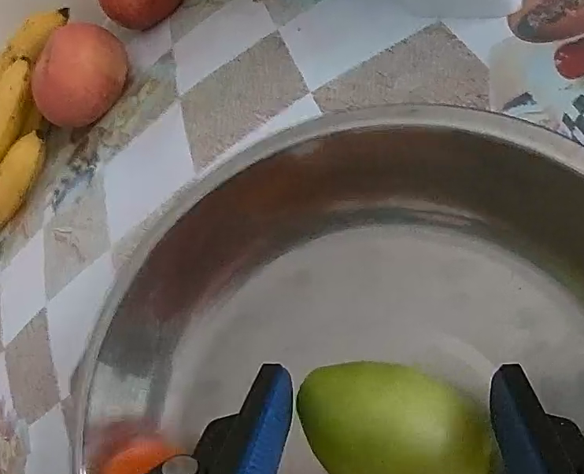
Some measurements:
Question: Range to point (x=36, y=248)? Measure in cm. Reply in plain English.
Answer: Relative to the camera, point (x=36, y=248) sits at a depth of 30.4 cm.

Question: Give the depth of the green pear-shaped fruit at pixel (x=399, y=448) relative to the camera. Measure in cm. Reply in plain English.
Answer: The distance from the camera to the green pear-shaped fruit at pixel (x=399, y=448) is 9.5 cm.

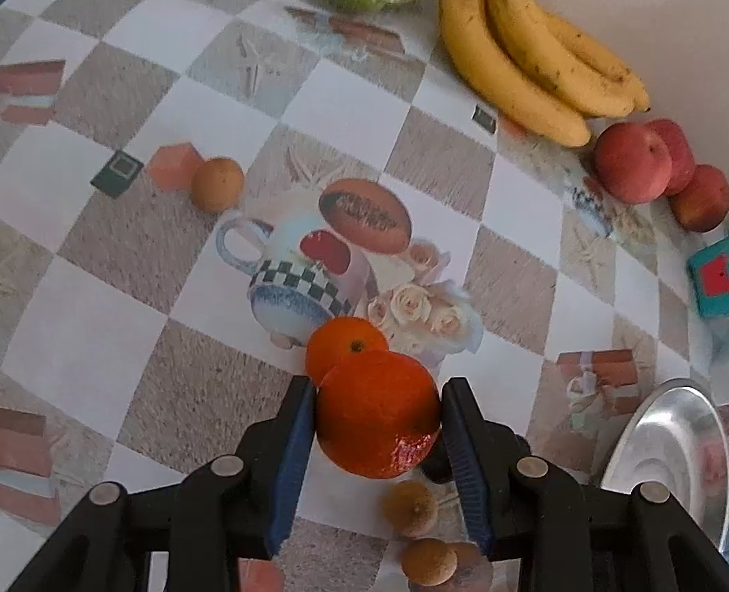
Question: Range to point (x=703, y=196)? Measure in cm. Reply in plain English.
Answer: Relative to the camera, point (x=703, y=196) sits at a depth of 33.2 cm.

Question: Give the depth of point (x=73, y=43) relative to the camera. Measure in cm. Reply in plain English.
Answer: The distance from the camera to point (x=73, y=43) is 18.0 cm.

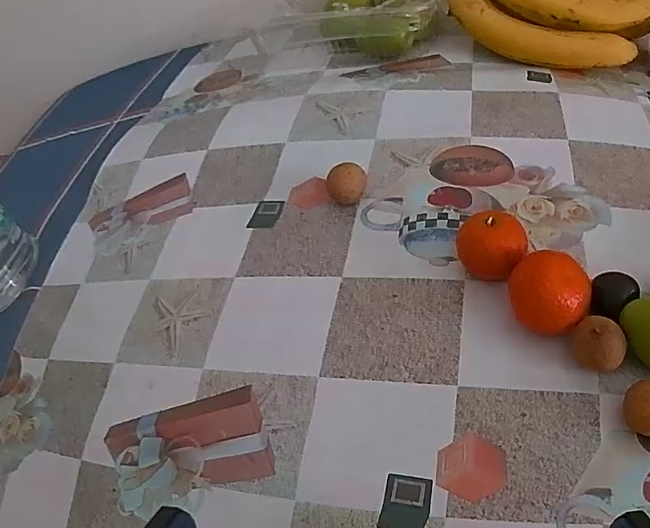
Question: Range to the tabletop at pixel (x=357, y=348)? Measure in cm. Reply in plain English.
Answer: Relative to the camera, the tabletop at pixel (x=357, y=348) sits at a depth of 24.2 cm.

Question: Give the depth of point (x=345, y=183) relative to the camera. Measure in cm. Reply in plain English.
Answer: The distance from the camera to point (x=345, y=183) is 29.6 cm.

